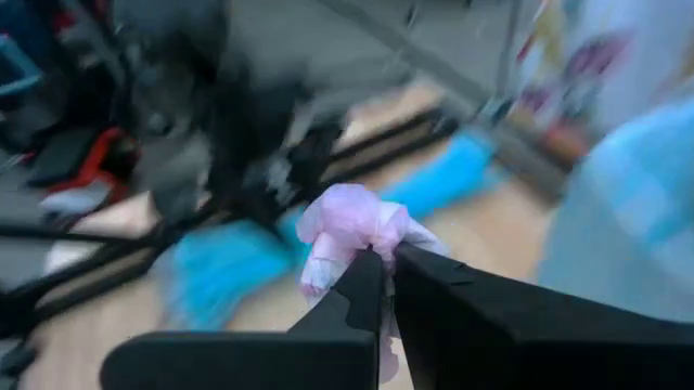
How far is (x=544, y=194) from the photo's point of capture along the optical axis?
0.514 m

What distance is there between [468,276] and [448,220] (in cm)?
45.3

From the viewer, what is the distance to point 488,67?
2231mm

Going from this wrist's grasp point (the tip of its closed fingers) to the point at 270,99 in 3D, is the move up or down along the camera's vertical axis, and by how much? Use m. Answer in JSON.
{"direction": "up", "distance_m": 0.090}

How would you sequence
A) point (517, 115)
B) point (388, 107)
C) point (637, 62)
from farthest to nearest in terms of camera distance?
point (517, 115) → point (637, 62) → point (388, 107)

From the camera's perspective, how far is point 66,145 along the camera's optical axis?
1.777 meters

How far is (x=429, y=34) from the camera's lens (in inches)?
104.30

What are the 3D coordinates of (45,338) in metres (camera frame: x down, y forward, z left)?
(0.193, 0.480, 0.417)

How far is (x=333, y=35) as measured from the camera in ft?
9.412

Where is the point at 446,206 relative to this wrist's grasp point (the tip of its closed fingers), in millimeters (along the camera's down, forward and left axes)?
(-6, 416, -136)

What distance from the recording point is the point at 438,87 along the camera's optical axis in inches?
85.72

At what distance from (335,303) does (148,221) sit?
638 mm

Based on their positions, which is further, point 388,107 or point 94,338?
point 388,107

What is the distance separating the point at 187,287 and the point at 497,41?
104.33 inches

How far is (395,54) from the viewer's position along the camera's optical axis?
2.521 metres

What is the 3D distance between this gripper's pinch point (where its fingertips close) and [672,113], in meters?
0.169

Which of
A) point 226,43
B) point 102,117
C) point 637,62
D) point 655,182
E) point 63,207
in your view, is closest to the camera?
point 655,182

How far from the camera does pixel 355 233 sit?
11.3 cm

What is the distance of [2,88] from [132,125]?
0.633 metres

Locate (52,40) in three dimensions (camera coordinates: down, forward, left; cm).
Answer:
(-80.5, 177.8, 150.9)

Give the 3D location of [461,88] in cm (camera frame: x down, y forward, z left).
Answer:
(-67.0, 213.3, -69.0)

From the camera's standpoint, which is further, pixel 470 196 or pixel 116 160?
pixel 116 160

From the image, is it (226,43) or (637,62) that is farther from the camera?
(637,62)

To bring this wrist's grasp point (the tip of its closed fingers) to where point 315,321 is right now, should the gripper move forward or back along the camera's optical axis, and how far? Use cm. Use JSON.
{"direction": "back", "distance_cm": 4.7}

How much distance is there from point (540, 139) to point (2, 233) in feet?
5.399

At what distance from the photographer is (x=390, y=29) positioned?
9.182ft

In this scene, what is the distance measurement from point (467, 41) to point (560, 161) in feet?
4.693
